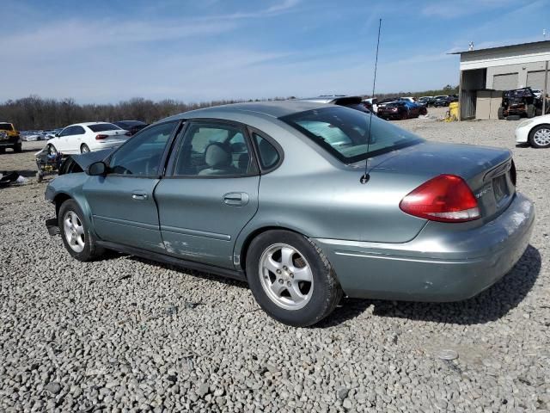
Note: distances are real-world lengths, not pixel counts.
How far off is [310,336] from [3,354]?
6.89 feet

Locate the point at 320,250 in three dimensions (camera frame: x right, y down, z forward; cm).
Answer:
(30, 29, 296)

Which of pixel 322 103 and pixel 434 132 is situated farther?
pixel 434 132

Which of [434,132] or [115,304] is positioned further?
[434,132]

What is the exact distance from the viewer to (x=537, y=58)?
25.5 m

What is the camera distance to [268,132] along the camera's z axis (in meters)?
3.28

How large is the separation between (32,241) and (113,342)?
11.6 feet

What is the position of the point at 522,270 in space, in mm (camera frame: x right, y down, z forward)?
(2121, 550, 3928)

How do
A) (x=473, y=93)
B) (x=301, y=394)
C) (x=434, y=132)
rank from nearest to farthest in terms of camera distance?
(x=301, y=394)
(x=434, y=132)
(x=473, y=93)

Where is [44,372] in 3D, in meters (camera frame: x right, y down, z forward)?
(-1.45, 1.04, 2.88)

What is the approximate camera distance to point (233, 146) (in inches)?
137

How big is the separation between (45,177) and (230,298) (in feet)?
39.6

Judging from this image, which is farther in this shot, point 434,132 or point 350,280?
point 434,132

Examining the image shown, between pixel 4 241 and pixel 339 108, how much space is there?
489 cm

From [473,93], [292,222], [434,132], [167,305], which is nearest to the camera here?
[292,222]

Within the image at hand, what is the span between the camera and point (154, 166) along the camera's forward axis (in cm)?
399

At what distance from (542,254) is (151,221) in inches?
142

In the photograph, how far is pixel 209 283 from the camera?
4.15m

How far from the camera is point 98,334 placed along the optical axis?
3.34 metres

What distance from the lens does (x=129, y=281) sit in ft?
14.2

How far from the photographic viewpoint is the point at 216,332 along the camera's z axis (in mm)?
3270

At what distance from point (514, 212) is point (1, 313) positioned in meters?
4.06

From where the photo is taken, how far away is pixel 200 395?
257 centimetres
